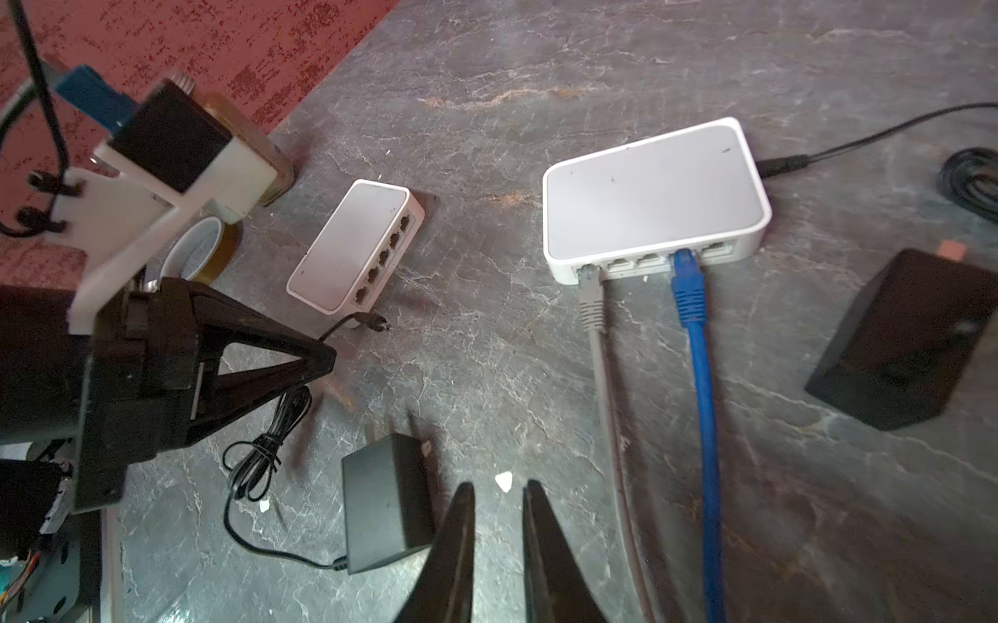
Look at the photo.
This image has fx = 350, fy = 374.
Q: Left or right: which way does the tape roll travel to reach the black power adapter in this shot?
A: right
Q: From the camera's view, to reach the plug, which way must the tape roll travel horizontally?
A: right
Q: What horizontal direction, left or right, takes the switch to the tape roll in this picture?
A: left
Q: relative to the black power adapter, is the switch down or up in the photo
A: up
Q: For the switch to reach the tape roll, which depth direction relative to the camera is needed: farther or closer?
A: farther
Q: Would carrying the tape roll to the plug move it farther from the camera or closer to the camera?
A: closer
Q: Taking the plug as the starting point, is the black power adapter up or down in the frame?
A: down
